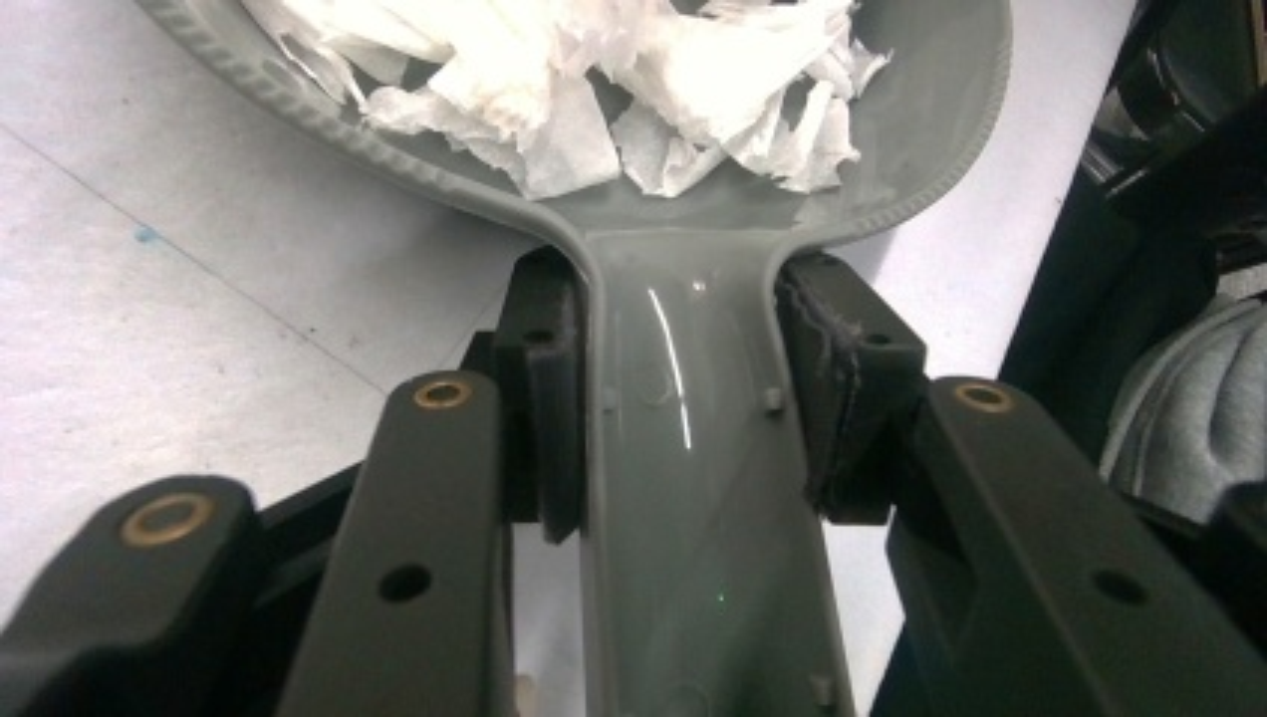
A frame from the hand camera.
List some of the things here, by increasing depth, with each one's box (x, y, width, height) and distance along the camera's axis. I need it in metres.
crumpled white tissue: [242, 0, 648, 200]; 0.127 m
gray fabric: [1100, 299, 167, 221]; 0.236 m

